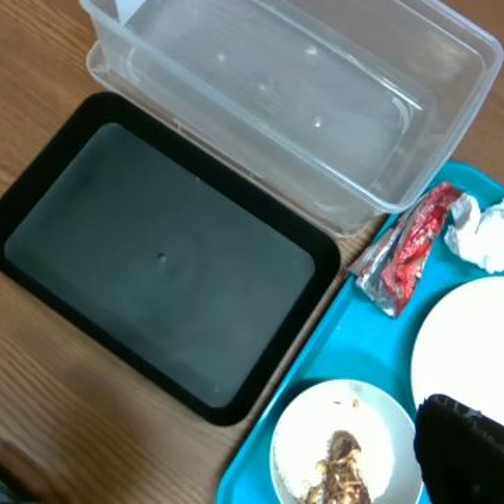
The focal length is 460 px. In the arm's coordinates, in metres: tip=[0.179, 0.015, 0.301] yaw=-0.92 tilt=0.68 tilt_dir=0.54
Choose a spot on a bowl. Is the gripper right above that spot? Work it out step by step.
Bowl: pixel (342, 405)
Going straight down, the gripper lands at: (169, 369)
Error right in the image: about 0.146 m
Error up in the image: about -0.028 m
Image right, in the arm's axes = (cos(yaw), sin(yaw)) = (cos(-0.92), sin(-0.92)) = (0.606, -0.796)
Image up, in the arm's axes = (-sin(yaw), cos(yaw)) = (0.796, 0.606)
Move = error right * image right + error up * image up = 0.146 * (0.606, -0.796) + (-0.028) * (0.796, 0.606) = (0.066, -0.133) m
Target = tip + move = (0.179, 0.015) + (0.066, -0.133) = (0.245, -0.118) m
Distance to move = sqrt(0.066^2 + (-0.133)^2) = 0.148 m
Lined up (within 0.02 m)? 0.148 >= 0.02, so no
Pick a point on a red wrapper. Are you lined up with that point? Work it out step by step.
Red wrapper: pixel (388, 268)
Going straight down, the gripper lands at: (169, 369)
Error right in the image: about 0.189 m
Error up in the image: about 0.088 m
Image right, in the arm's axes = (cos(yaw), sin(yaw)) = (cos(-0.92), sin(-0.92)) = (0.606, -0.796)
Image up, in the arm's axes = (-sin(yaw), cos(yaw)) = (0.796, 0.606)
Move = error right * image right + error up * image up = 0.189 * (0.606, -0.796) + 0.088 * (0.796, 0.606) = (0.185, -0.097) m
Target = tip + move = (0.179, 0.015) + (0.185, -0.097) = (0.364, -0.082) m
Distance to move = sqrt(0.185^2 + (-0.097)^2) = 0.209 m
Lined up (within 0.02 m)? 0.209 >= 0.02, so no
